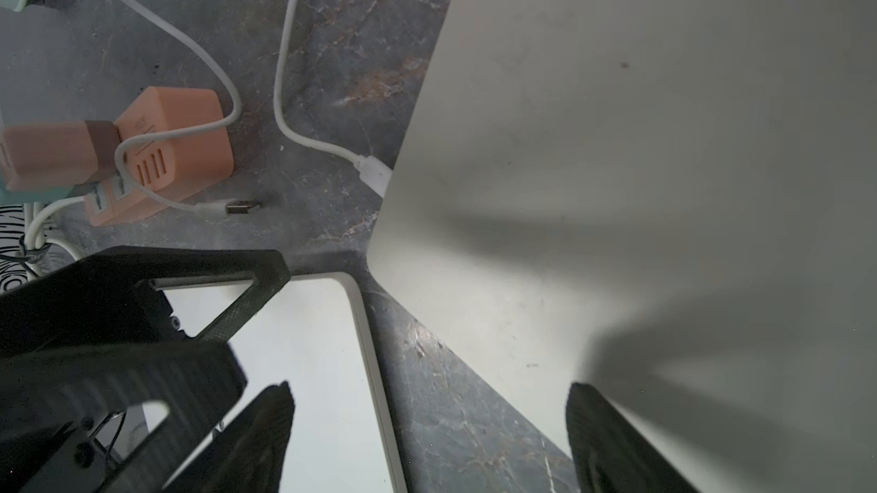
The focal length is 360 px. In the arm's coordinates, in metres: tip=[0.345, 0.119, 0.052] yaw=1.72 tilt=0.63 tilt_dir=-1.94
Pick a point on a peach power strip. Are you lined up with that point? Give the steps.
Peach power strip: pixel (175, 166)
Spot straight below the gripper: (484, 343)
Offset right in the picture ≈ -0.168 m
Offset up in the picture ≈ 0.048 m
Picture right, in the arm's axes = (cos(yaw), sin(yaw)) = (cos(1.72), sin(1.72)) = (-0.149, 0.989)
Picture up, in the arm's axes = (-sin(yaw), cos(yaw)) = (-0.989, -0.149)
Move = offset right × picture right + offset up × picture up = -0.168 × (-0.149, 0.989) + 0.048 × (-0.989, -0.149) = (-0.022, -0.173) m
Goal = tip + move = (0.345, 0.119) + (-0.022, -0.173) = (0.323, -0.054) m
Length of the move = √((-0.022)² + (-0.173)²) = 0.174 m
Lined up (within 0.02 m)? 0.174 ≥ 0.02, so no
